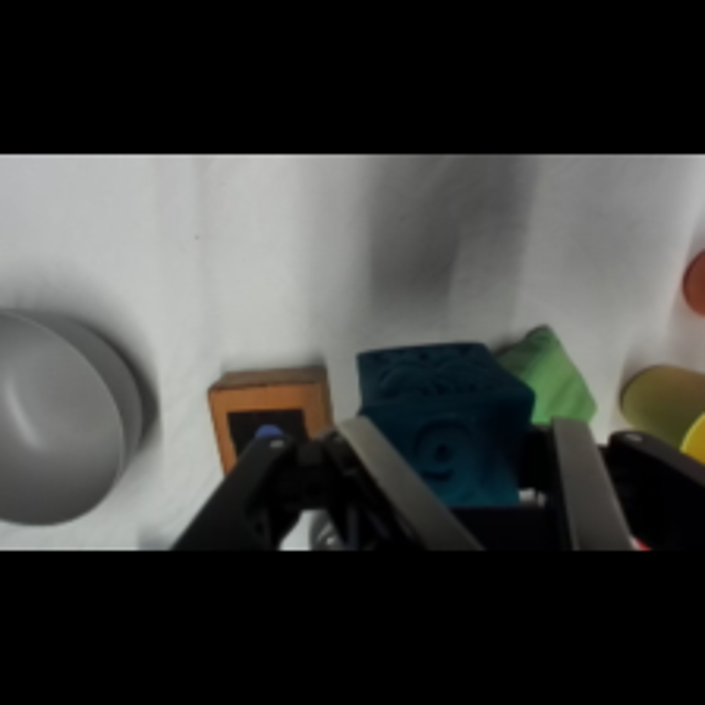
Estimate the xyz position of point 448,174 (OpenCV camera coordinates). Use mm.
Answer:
(68, -132, 275)

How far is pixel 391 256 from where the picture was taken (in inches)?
11.49

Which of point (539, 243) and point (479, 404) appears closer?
point (479, 404)

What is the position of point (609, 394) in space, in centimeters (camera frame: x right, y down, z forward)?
(20.8, 3.1, 31.0)

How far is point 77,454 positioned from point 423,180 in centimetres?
38.1

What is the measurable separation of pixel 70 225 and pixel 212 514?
0.321 metres

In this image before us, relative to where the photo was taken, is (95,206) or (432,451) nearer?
(432,451)

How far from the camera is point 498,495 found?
0.129 meters

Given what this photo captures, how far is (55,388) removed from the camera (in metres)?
0.337

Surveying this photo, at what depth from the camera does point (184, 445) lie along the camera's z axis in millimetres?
346

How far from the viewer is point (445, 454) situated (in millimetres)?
124

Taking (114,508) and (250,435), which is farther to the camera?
(114,508)

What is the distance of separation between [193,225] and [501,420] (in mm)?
272

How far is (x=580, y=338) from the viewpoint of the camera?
300mm

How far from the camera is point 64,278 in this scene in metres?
0.312

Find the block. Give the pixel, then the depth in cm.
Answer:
(272, 413), 29.1 cm

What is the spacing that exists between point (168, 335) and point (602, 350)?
13.90 inches

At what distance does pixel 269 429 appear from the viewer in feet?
0.970

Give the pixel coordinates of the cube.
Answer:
[445, 423]
